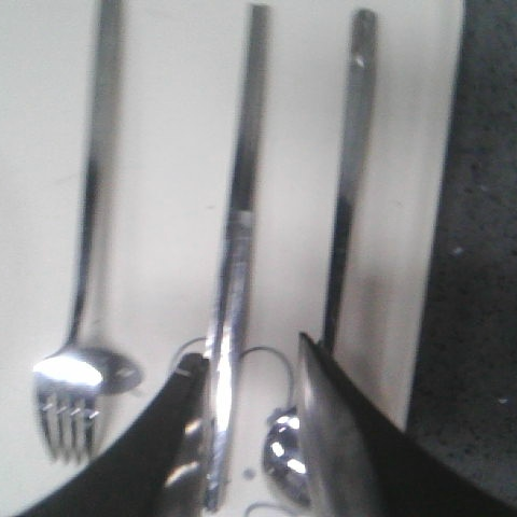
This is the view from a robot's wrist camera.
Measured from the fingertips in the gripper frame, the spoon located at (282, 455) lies 1.0 centimetres right, 7.2 centimetres down and 6.1 centimetres forward.
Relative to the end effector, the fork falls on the left.
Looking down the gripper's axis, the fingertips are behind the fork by 7.1 centimetres.
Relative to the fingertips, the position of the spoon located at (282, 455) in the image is lower.
